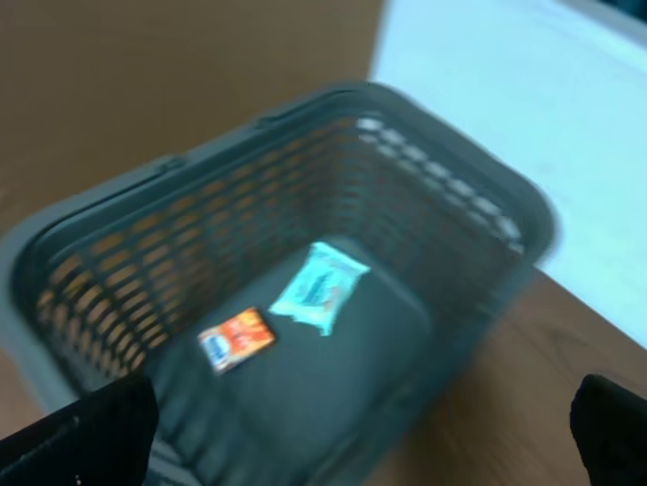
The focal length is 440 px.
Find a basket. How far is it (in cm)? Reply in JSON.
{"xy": [171, 249], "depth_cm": 43.7}
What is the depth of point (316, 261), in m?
0.635
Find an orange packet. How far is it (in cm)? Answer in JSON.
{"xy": [237, 338], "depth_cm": 52.7}
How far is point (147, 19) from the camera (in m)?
0.441
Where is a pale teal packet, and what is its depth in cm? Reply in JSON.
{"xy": [312, 299], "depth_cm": 59.2}
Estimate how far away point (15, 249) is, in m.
0.317
